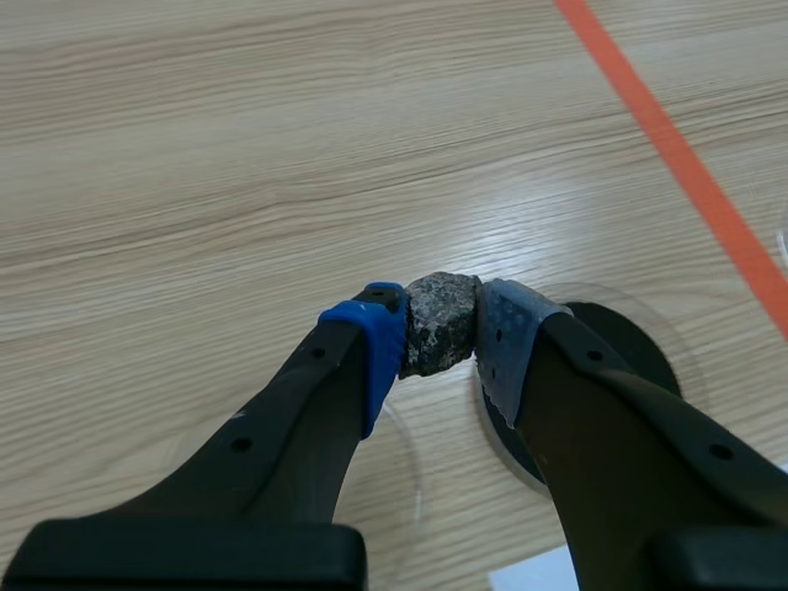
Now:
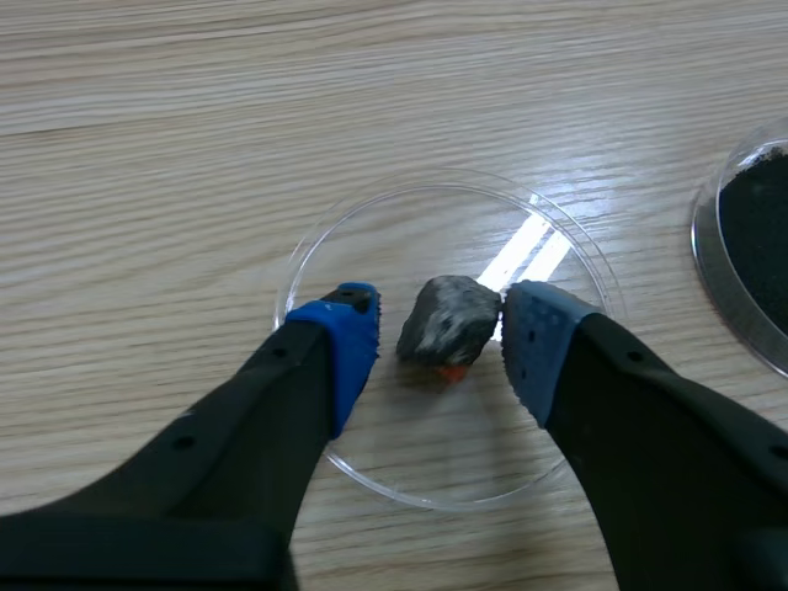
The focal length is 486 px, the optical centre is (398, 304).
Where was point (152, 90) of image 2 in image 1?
[52, 304]
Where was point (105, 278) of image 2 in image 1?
[14, 477]
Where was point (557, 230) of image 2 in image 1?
hidden
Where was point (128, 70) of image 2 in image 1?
[32, 289]
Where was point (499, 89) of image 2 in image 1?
[331, 277]
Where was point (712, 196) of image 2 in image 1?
hidden
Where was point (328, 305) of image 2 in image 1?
on the gripper
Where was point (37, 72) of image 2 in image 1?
out of view
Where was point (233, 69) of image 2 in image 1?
[120, 280]
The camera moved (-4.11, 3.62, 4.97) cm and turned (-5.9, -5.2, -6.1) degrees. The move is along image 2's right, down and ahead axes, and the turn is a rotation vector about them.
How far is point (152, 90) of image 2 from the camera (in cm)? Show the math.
Match in image 1: (52, 304)
Lens distortion: small
With the camera's turn undone = (52, 304) rotated by (5.9, 5.2, 6.1) degrees = (116, 222)
Parallax in y = 222 - 90 = 132 px
Pixels from centre = 222 - 304 = -82 px
Depth = (focal length × move down - pixels from centre × move ahead) / parallax = (486 × 3.62 - (-82) × 4.97) / 132 = (1759.32 - (-407.54)) / 132 = 2166.86 / 132 = 16.4 cm
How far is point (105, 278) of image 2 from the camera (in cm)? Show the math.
Match in image 1: (14, 477)
Lens distortion: small
With the camera's turn undone = (14, 477) rotated by (5.9, 5.2, 6.1) degrees = (77, 378)
Parallax in y = 378 - 278 = 100 px
Pixels from centre = 378 - 304 = 74 px
Depth = (focal length × move down - pixels from centre × move ahead) / parallax = (486 × 3.62 - 74 × 4.97) / 100 = (1759.32 - 367.78) / 100 = 1391.54 / 100 = 13.9 cm
